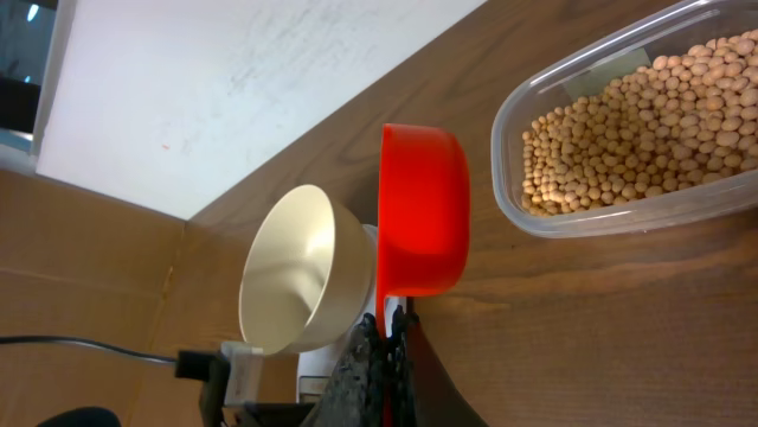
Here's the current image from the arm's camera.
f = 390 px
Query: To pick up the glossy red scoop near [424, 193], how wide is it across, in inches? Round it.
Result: Approximately 1in.
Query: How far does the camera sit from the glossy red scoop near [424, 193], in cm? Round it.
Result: Roughly 9cm.
